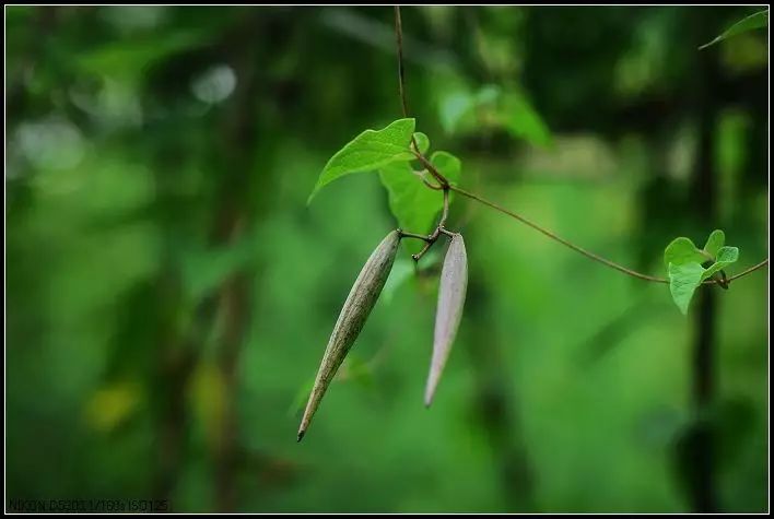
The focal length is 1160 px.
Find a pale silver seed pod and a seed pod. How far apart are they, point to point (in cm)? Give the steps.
Pale silver seed pod: at (448, 310), depth ≈ 41.5 cm
Seed pod: at (351, 320), depth ≈ 42.1 cm
Gap in the image plane ≈ 3.5 cm
Depth gap = 42.1 - 41.5 = 0.6 cm
Total distance = √(gap in the image plane² + depth gap²) = √(3.5² + 0.6²) = 3.6 cm
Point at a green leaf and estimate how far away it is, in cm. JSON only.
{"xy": [368, 152], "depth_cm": 48.2}
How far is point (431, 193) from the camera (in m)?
0.55
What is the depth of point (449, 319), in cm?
41.3
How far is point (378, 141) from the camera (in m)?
0.48
